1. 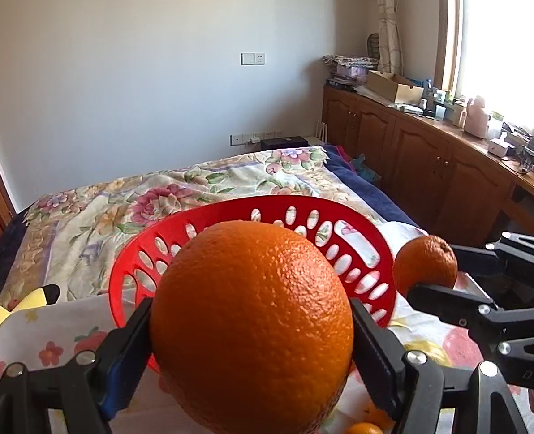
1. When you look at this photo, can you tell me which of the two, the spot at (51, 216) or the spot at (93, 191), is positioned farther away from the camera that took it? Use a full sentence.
Of the two, the spot at (51, 216) and the spot at (93, 191), the farther is the spot at (93, 191).
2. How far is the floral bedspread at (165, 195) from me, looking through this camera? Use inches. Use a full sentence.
Measured from the camera, the floral bedspread at (165, 195) is 38.7 inches away.
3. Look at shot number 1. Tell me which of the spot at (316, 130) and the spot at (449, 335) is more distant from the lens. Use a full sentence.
Checking the spot at (316, 130) against the spot at (449, 335), the farther from the camera turns out to be the spot at (316, 130).
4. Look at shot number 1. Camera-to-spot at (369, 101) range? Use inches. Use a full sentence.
The spot at (369, 101) is at a depth of 62.2 inches.
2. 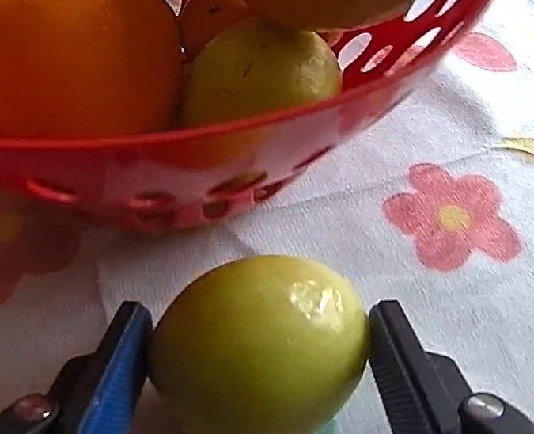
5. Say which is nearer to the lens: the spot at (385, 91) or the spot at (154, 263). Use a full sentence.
Between the spot at (385, 91) and the spot at (154, 263), the one more in the foreground is the spot at (385, 91).
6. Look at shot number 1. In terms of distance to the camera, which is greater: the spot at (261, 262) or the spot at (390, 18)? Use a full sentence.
Of the spot at (261, 262) and the spot at (390, 18), the one with the larger depth is the spot at (390, 18).
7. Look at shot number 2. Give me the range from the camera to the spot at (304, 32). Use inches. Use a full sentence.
From the lens, the spot at (304, 32) is about 6.3 inches away.
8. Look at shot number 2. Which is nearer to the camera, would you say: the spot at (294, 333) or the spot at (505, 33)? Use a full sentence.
Depth-wise, of the spot at (294, 333) and the spot at (505, 33), the nearer is the spot at (294, 333).
